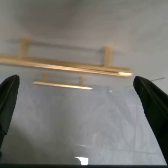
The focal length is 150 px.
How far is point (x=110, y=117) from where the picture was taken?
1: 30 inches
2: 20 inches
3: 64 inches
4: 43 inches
2
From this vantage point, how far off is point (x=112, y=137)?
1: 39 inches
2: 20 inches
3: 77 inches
2
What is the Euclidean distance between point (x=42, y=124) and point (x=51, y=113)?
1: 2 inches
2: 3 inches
1
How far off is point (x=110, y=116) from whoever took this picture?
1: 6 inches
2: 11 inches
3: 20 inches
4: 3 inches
3
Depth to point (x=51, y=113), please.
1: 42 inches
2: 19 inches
2
